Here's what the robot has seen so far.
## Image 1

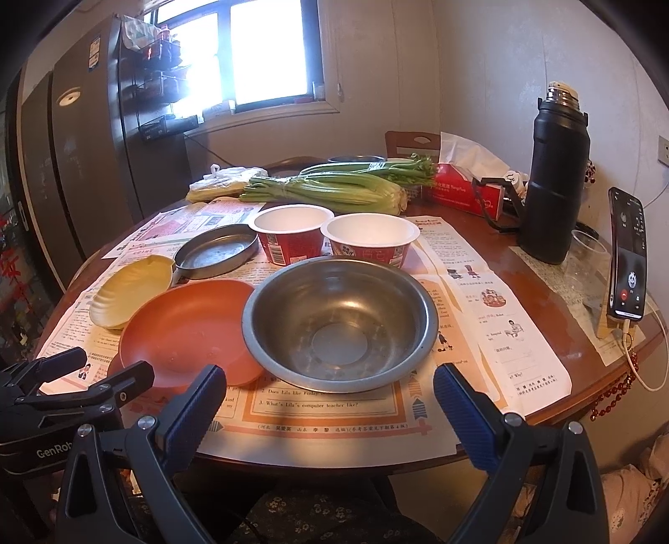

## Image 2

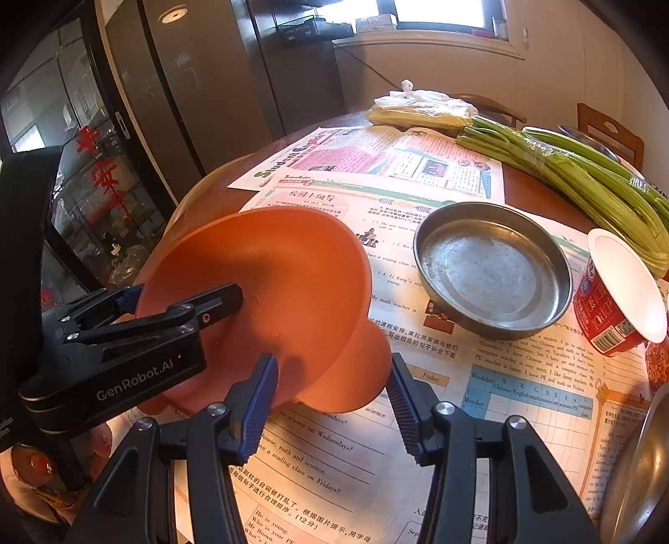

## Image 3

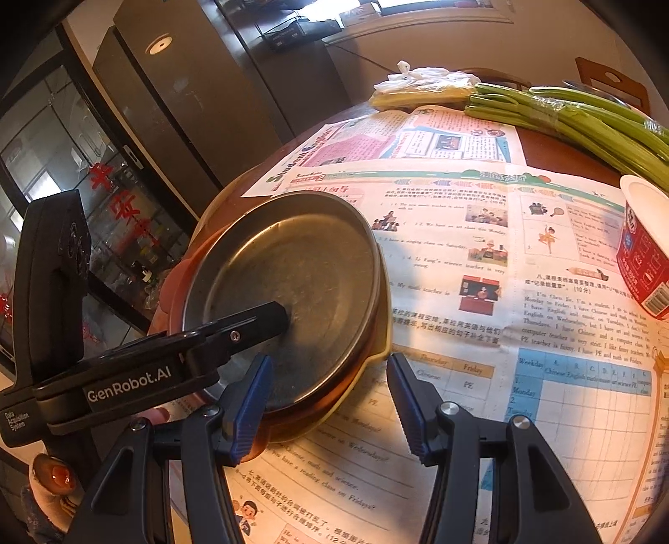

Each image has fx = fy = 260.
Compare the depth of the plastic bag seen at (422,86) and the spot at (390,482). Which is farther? the plastic bag seen at (422,86)
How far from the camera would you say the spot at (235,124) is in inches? 28.7 inches
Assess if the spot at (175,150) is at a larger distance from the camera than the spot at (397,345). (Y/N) Y
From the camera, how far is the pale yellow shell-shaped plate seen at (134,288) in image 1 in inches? 11.4 inches
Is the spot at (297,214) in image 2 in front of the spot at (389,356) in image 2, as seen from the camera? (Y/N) N
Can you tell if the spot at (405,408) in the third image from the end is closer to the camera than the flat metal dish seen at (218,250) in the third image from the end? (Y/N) Y
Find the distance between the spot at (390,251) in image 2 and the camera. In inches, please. 8.2 inches
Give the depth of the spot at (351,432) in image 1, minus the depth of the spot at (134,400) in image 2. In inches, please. 3.4 inches
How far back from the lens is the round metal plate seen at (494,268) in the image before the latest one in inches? 7.0 inches
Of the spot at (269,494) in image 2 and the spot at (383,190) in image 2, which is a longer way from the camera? the spot at (383,190) in image 2
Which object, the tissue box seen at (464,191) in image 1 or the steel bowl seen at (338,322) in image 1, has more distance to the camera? the tissue box
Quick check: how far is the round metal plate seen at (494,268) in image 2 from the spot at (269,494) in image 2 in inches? 8.9 inches
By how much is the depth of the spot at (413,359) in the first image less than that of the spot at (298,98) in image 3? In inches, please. 23.9 inches
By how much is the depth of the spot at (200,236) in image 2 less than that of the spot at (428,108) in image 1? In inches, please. 39.2 inches
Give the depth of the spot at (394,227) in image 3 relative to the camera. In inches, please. 7.7 inches
